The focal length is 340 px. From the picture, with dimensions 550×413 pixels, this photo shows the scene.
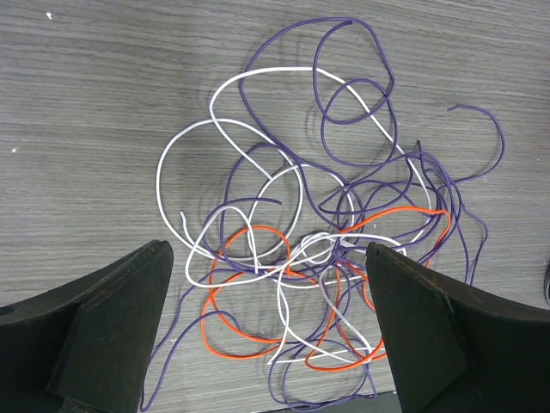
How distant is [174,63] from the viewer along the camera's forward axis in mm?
191

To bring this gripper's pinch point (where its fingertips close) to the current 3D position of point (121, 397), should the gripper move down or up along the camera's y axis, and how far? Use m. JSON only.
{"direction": "down", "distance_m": 0.038}

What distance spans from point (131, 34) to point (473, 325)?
0.662 ft

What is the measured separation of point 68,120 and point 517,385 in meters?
0.218

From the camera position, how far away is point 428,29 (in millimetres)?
225

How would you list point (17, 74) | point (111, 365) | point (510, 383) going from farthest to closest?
1. point (17, 74)
2. point (111, 365)
3. point (510, 383)

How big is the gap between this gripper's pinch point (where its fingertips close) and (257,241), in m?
0.089

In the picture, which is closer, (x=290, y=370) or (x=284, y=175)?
(x=284, y=175)

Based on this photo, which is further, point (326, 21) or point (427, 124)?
point (427, 124)

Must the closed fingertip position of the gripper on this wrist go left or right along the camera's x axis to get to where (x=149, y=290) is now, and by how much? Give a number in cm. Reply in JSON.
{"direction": "left", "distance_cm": 4.2}

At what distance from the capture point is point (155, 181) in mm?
208

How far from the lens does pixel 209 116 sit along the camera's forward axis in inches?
8.08

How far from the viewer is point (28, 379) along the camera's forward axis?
63mm

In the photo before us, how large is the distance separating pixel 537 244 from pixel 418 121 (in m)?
0.191

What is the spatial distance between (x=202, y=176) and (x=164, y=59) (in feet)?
0.231

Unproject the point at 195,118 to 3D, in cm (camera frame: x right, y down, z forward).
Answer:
(-4.8, -5.4, 20.3)

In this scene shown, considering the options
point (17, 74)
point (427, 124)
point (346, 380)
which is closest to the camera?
point (17, 74)

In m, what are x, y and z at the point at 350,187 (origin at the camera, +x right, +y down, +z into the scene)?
(0.053, -0.015, 0.242)

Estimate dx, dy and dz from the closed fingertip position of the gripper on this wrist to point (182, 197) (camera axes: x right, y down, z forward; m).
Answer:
(-0.056, -0.025, 0.066)

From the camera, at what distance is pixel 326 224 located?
24.9 centimetres

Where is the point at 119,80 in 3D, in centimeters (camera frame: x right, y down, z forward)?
(-8.7, -7.1, 18.6)

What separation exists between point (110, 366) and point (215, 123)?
0.145m

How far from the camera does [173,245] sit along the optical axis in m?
0.223

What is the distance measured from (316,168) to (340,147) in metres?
0.026

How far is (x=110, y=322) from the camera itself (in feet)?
0.303

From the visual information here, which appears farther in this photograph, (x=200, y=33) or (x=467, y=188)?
(x=467, y=188)

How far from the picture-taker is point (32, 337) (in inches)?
2.46
